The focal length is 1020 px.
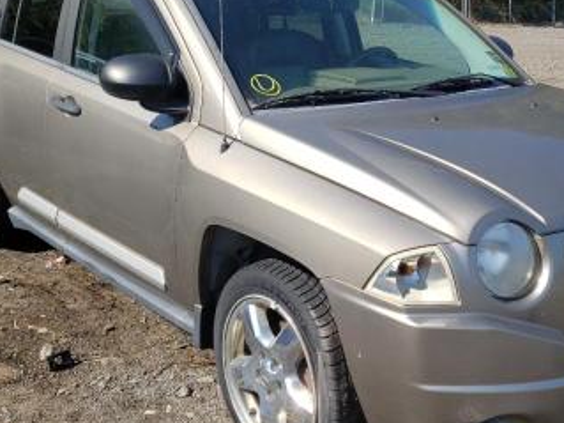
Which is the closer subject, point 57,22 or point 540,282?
point 540,282

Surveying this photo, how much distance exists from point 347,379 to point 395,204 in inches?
23.8

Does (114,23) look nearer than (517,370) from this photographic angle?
No

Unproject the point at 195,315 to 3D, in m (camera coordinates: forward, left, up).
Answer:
(4.01, 0.34, -0.41)

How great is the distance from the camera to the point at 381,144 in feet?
11.5

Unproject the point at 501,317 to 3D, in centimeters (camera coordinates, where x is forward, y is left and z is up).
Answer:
(302, -66, -32)

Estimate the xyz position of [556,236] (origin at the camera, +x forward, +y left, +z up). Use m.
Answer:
(3.09, -0.85, -0.08)

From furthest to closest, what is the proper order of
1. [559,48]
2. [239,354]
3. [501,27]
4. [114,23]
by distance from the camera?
[501,27] → [559,48] → [114,23] → [239,354]

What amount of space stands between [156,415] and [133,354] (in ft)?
2.05

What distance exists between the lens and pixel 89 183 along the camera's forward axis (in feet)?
15.1

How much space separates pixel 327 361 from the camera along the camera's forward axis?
3.32 meters

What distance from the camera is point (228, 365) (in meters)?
3.88

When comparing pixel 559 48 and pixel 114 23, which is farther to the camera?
pixel 559 48

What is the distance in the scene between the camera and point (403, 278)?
10.1 ft

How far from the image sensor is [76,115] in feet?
15.2

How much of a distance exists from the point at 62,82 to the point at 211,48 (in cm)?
110

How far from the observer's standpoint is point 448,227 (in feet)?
10.00

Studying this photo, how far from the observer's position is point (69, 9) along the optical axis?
16.2 feet

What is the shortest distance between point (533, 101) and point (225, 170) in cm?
140

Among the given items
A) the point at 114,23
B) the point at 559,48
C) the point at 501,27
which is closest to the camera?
the point at 114,23

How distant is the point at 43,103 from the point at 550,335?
2.87 metres

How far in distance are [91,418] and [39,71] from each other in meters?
1.79

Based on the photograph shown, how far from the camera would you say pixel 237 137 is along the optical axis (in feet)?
12.3
